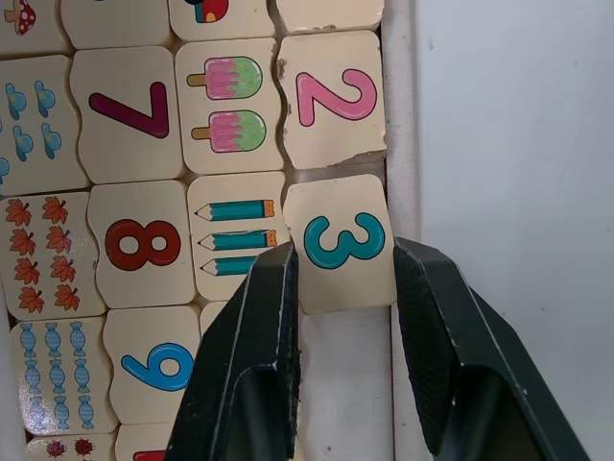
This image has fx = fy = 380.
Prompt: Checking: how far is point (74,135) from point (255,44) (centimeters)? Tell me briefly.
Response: Measured in 3D, the distance from point (74,135) to point (255,44) is 5.6 cm.

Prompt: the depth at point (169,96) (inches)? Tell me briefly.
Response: The camera sees point (169,96) at a depth of 3.9 in.

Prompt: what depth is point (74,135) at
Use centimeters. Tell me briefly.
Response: The range from the camera to point (74,135) is 10.2 cm.

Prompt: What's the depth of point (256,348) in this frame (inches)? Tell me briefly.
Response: In this image, the depth of point (256,348) is roughly 2.5 in.

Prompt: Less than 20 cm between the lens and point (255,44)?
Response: yes

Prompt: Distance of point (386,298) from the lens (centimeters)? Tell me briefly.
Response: In camera coordinates, point (386,298) has a depth of 9.7 cm.

